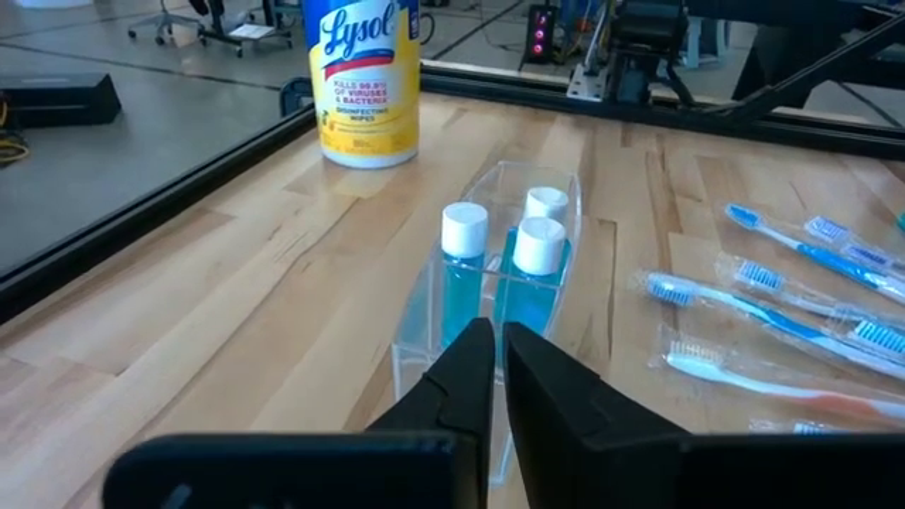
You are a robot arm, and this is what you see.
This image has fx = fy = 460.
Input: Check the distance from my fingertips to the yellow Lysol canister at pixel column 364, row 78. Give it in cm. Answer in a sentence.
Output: Right now, the yellow Lysol canister at pixel column 364, row 78 is 36.7 cm from the gripper tips.
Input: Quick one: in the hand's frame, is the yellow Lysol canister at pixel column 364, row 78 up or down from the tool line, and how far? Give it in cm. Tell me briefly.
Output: It's 6.8 cm up in the gripper's frame.
